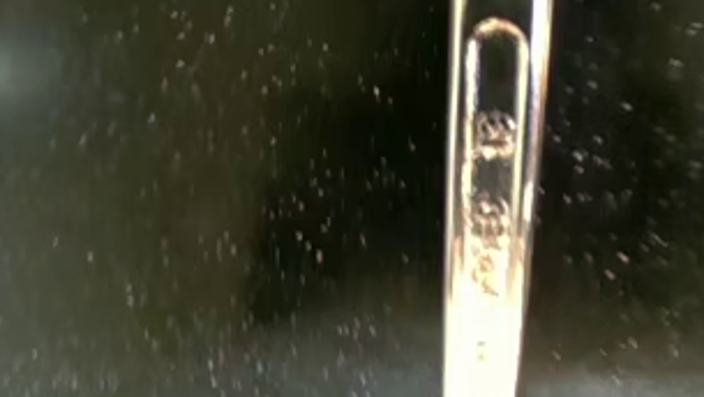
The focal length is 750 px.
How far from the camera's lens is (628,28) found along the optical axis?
0.100 m

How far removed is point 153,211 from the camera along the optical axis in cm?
12.2

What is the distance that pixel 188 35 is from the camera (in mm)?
113

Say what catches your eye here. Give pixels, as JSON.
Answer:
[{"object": "silver wrench", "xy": [490, 206]}]

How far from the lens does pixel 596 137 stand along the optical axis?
0.104 meters

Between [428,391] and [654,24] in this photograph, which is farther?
[428,391]

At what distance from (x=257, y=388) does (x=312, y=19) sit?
0.199ft

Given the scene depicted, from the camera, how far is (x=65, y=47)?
4.65 inches

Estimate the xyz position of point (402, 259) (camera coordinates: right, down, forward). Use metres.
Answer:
(0.008, 0.009, 0.115)

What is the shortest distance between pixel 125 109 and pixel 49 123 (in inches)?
0.49

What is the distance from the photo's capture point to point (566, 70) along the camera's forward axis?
103 mm

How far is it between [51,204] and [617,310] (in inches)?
3.53

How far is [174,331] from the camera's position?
0.127 meters

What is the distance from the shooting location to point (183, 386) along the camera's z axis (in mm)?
130

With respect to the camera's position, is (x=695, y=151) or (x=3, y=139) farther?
(x=3, y=139)

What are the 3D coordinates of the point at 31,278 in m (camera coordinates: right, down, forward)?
(-0.051, 0.013, 0.130)

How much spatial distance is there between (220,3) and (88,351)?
0.062 m
